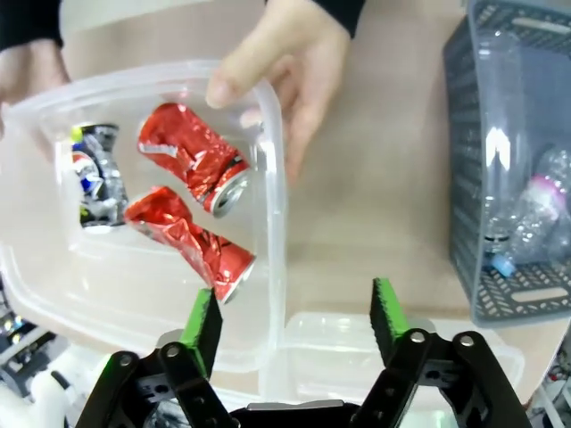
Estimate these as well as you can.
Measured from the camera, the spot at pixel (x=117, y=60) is 38 cm away.
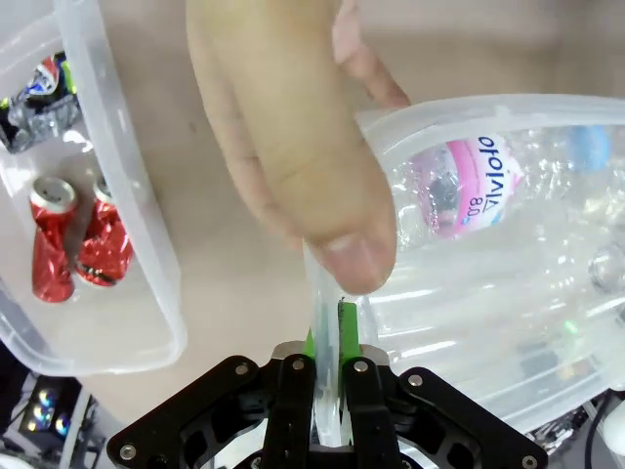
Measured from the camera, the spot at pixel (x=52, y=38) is 21 cm away.
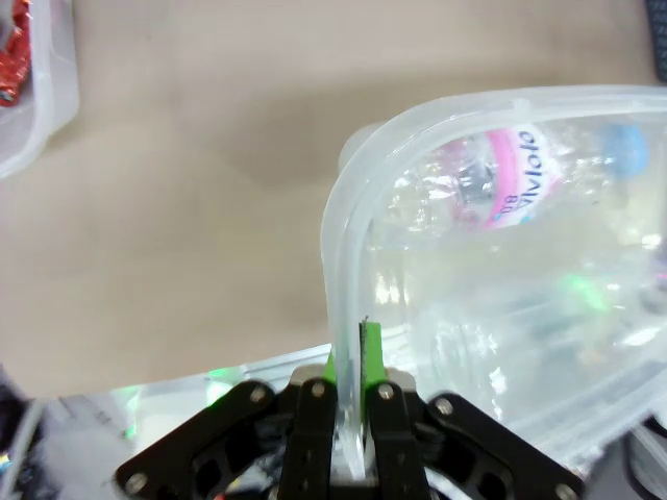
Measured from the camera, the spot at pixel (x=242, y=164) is 30 cm away.
